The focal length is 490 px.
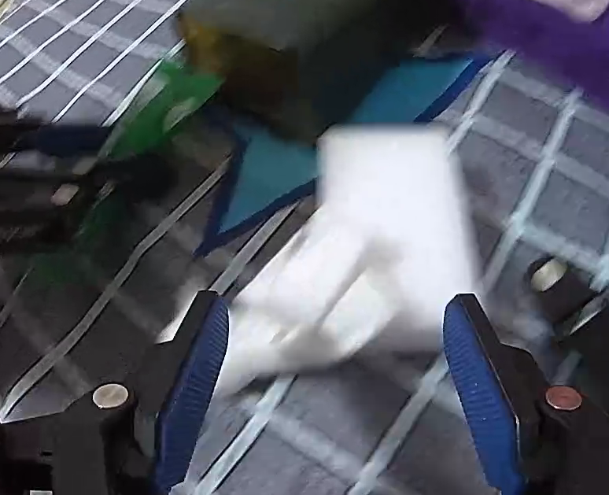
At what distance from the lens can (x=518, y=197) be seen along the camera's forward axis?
0.628ft

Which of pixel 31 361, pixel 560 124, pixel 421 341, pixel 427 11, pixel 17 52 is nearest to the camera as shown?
pixel 421 341

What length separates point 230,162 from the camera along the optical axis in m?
0.223

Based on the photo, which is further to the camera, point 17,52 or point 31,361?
point 17,52

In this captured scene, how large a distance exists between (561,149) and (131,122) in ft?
0.675

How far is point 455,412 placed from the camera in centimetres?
15.3

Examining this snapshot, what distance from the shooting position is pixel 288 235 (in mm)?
196

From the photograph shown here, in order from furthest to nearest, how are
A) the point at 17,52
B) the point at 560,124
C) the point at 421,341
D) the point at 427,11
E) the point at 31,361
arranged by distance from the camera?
the point at 17,52 → the point at 427,11 → the point at 560,124 → the point at 31,361 → the point at 421,341

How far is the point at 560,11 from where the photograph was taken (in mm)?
194

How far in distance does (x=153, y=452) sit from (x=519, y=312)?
0.472ft

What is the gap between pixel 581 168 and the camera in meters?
0.193

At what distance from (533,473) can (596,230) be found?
0.150 m

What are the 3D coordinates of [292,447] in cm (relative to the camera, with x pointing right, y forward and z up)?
(-0.5, 15.6, -6.9)

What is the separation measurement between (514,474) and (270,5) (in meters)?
0.185

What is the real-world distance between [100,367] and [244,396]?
61 millimetres

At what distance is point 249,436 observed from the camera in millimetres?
160

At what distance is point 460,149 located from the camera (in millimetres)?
207

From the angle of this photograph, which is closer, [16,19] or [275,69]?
[275,69]

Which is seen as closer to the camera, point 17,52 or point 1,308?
point 1,308

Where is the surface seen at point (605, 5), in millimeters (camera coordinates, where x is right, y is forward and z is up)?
(192, 236, 149)

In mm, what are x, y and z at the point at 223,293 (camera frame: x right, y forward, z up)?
(-31, 187, -18)

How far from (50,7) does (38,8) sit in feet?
0.047

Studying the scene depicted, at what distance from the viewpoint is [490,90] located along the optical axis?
0.722 feet
